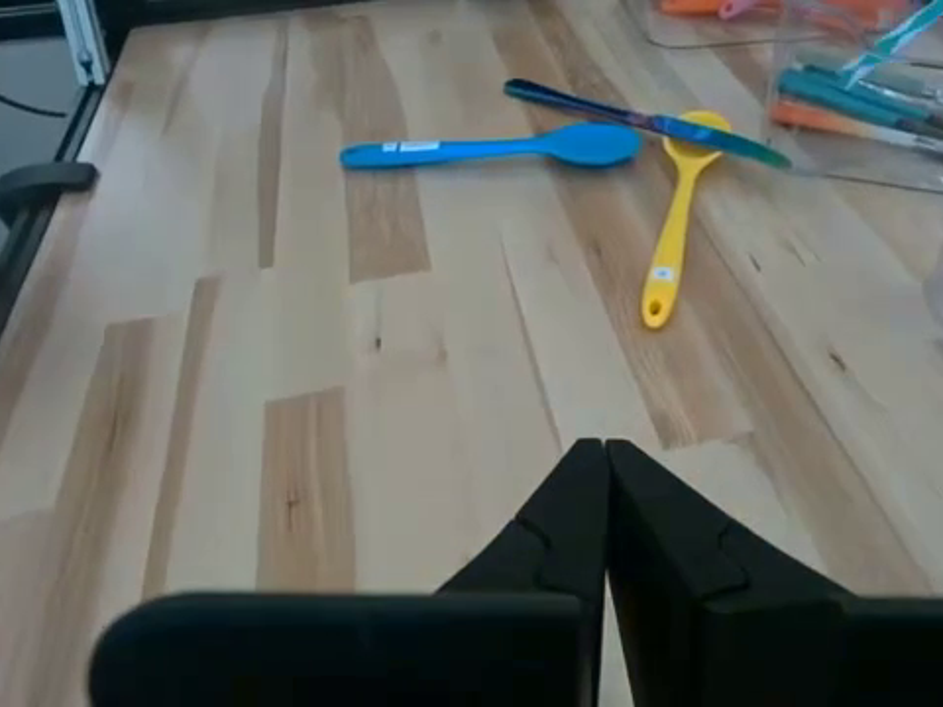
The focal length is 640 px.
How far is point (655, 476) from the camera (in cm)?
8.9
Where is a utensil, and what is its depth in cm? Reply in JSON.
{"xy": [525, 89], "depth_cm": 49.0}
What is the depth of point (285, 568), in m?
0.256
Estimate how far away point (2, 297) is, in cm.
35.7
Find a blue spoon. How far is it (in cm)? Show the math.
Location: (590, 144)
Edge pixels: (352, 146), (639, 143)
Size in the image = sqrt((639 - 352)^2 + (146 - 143)^2) = 287 px
Actual size ≈ 19.3 cm
Depth = focal length * actual size / size in the image = 640 * 19.3 / 287 = 43.0 cm
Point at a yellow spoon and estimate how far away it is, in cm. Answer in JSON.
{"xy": [690, 156], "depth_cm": 41.7}
